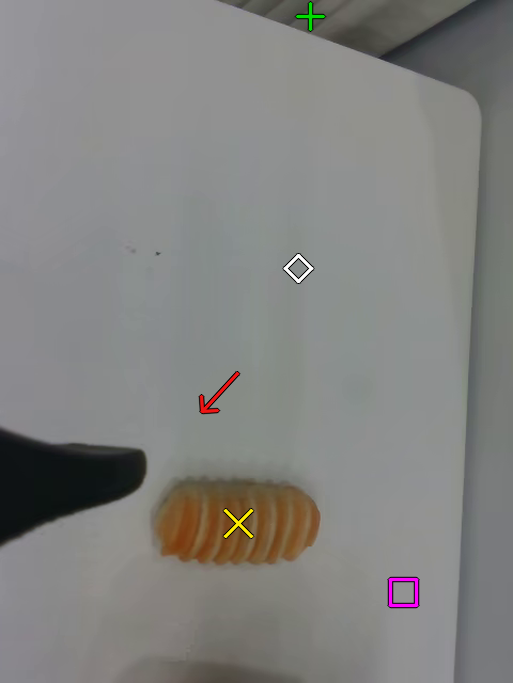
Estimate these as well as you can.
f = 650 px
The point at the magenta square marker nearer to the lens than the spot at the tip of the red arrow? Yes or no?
no

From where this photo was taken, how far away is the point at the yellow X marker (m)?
0.516

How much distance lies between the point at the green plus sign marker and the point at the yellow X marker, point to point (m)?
0.564

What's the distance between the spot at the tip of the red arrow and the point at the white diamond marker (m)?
0.155

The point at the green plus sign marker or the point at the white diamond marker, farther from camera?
point at the green plus sign marker

